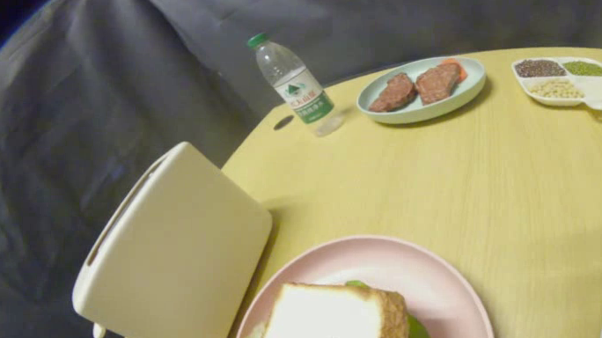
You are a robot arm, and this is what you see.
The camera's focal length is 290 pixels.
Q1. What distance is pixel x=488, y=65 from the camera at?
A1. 40.1 cm

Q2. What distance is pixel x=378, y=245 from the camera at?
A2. 21.6 cm

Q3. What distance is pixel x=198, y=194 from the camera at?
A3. 27.7 cm

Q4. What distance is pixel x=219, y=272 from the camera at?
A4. 26.4 cm

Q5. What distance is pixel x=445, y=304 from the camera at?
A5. 15.1 cm

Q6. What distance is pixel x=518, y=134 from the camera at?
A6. 24.9 cm

